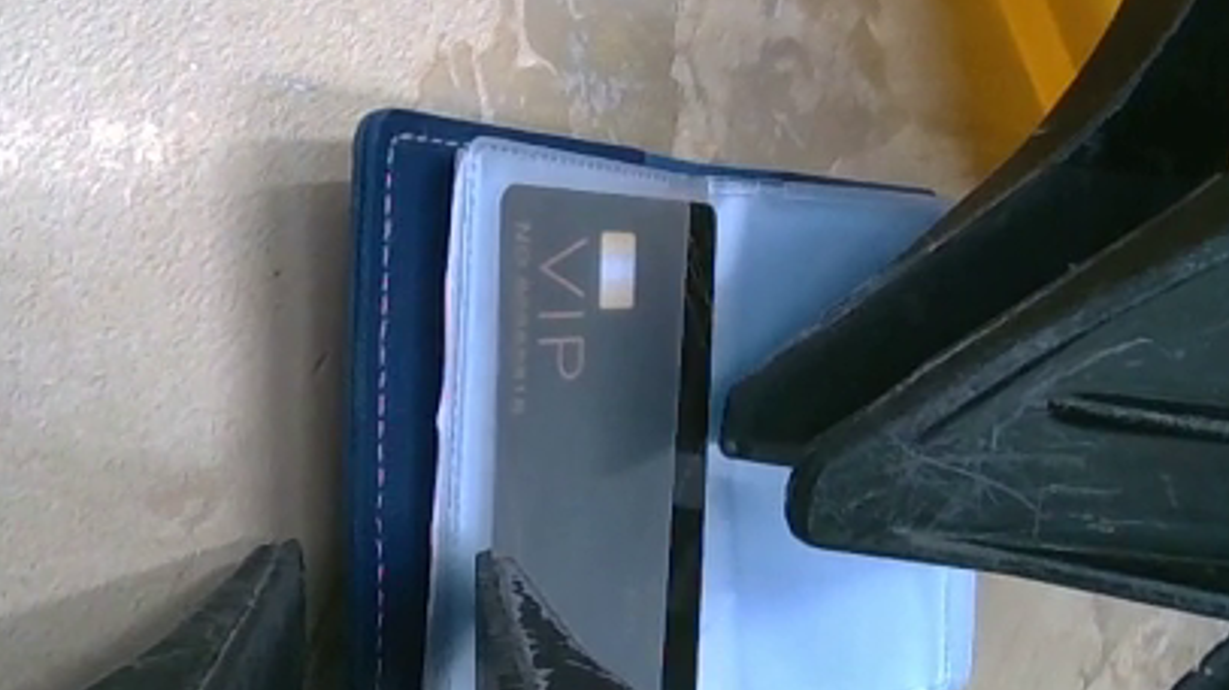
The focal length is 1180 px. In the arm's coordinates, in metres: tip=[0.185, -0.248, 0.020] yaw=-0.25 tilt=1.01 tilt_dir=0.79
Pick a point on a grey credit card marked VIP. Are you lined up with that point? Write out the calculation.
Grey credit card marked VIP: at (597, 267)
Spot straight below the gripper: (373, 578)
Error right in the image ~ 0.037 m
Error up in the image ~ 0.040 m
Image right, in the arm's axes = (cos(yaw), sin(yaw)) = (cos(-0.25), sin(-0.25)) = (0.969, -0.247)
Image up, in the arm's axes = (-sin(yaw), cos(yaw)) = (0.247, 0.969)
Move = error right * image right + error up * image up = 0.037 * (0.969, -0.247) + 0.040 * (0.247, 0.969) = (0.046, 0.030) m
New position = tip + move = (0.185, -0.248) + (0.046, 0.030) = (0.231, -0.218) m
Length of the move = sqrt(0.046**2 + 0.030**2) = 0.055 m
Lined up (within 0.02 m)? 0.055 >= 0.02, so no
